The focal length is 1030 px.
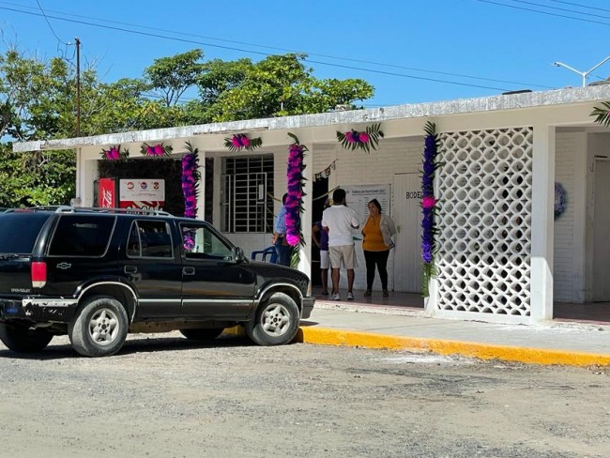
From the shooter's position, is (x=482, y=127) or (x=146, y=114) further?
(x=146, y=114)

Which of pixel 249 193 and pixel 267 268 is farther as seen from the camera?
pixel 249 193

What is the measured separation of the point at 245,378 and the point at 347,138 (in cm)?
722

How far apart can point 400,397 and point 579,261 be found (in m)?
9.29

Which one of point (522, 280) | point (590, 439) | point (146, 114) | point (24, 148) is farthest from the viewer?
point (146, 114)

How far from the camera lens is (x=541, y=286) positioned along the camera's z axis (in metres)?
14.1

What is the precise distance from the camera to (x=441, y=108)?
14385 millimetres

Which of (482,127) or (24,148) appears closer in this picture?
(482,127)

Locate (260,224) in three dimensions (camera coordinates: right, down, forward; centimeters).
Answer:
(-100, -9, 2296)

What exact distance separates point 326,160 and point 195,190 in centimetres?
317

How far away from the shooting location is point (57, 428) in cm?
737

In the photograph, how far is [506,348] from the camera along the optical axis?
11922mm

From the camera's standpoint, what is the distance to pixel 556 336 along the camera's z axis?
42.7 feet

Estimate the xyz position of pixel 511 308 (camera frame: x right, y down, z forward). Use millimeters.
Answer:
(2967, 1137, 14643)

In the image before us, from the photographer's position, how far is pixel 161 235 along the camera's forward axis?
39.9 feet

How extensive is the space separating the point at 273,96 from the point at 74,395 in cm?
3676

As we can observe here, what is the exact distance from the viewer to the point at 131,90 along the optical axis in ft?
201

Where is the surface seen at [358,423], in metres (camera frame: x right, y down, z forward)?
(0.40, 1.47, 7.70)

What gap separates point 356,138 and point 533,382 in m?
7.12

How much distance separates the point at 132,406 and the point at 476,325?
728cm

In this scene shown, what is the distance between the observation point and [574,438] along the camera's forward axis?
7239 mm

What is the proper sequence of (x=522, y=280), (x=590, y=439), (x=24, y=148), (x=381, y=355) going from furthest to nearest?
(x=24, y=148) > (x=522, y=280) > (x=381, y=355) > (x=590, y=439)

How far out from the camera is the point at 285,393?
9.08 metres
